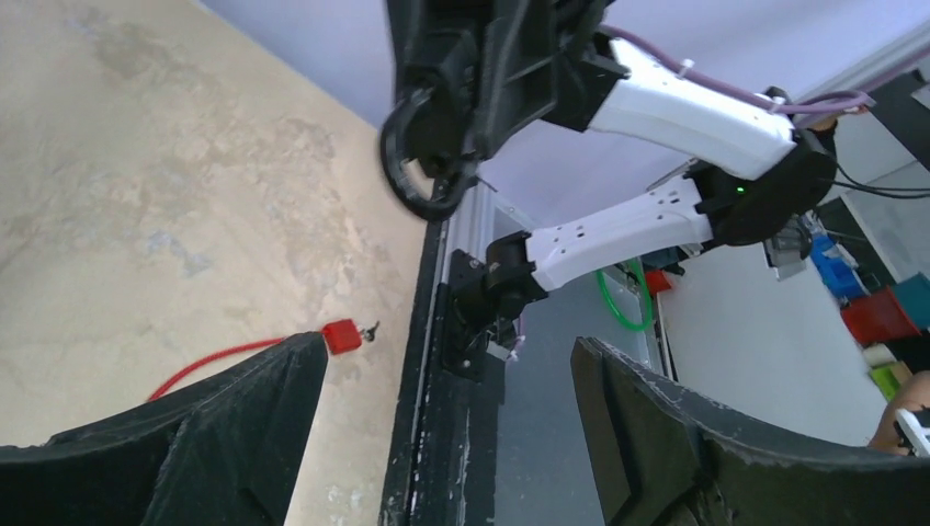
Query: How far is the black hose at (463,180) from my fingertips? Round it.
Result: ~0.08 metres.
